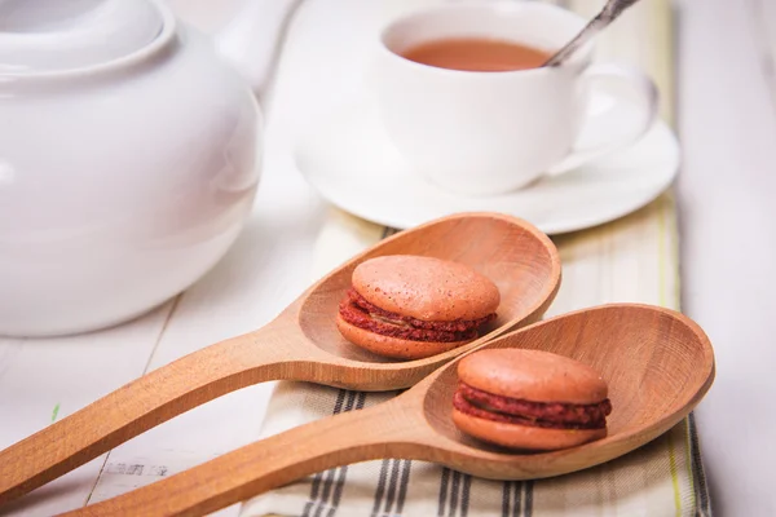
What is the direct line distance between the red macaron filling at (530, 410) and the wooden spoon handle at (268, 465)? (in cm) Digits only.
7.1

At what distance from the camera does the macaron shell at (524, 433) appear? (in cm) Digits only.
38.1

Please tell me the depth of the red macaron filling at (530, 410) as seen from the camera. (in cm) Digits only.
38.3

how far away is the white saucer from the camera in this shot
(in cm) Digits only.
55.9

